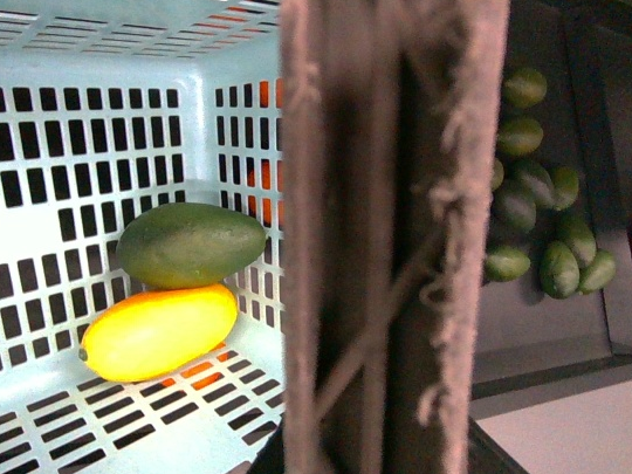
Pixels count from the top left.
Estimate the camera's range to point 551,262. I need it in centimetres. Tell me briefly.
Looks like 67.0 centimetres.
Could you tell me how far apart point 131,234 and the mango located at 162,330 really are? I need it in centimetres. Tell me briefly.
6.2 centimetres
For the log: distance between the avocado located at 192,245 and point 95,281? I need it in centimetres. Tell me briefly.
Estimated: 7.5 centimetres.
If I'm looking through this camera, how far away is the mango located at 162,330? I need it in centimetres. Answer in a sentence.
I'd estimate 28.5 centimetres.
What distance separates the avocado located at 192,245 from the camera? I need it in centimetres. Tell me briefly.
Approximately 28.0 centimetres.
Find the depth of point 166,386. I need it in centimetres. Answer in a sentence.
It's 29.8 centimetres away.
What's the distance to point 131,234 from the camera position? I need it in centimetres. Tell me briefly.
Looks like 28.4 centimetres.
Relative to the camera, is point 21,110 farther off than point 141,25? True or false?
True.
